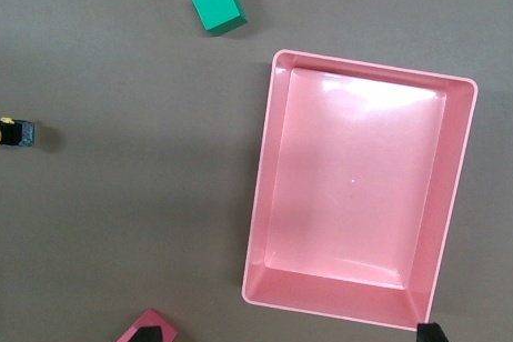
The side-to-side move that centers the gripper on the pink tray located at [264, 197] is 5.8 centimeters to the left.
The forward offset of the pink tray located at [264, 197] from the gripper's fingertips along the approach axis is 41.6 centimeters.
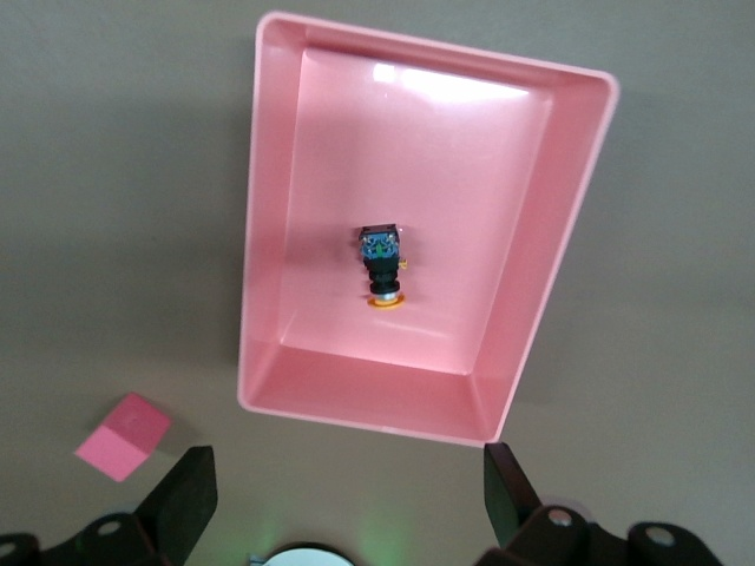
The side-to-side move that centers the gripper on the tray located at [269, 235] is 8.4 centimeters to the left.
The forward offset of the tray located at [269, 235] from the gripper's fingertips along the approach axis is 24.7 centimeters.
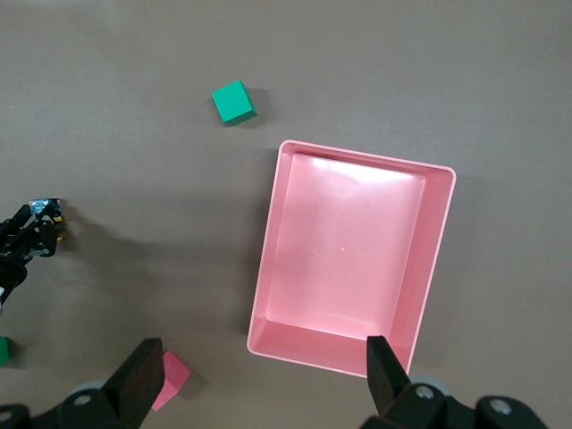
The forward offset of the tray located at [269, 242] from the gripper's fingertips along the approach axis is 36.2 centimeters.
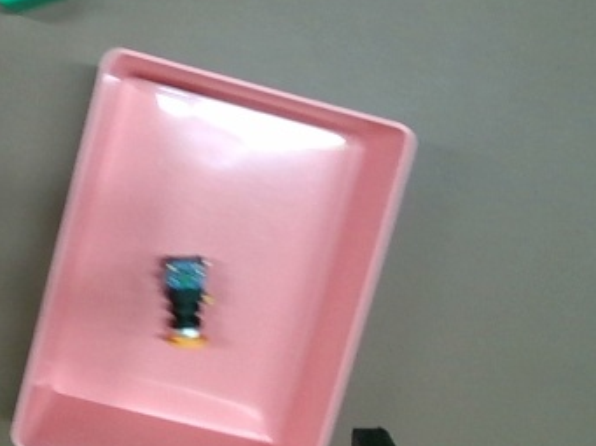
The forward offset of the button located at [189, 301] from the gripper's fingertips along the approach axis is 41.4 centimeters.
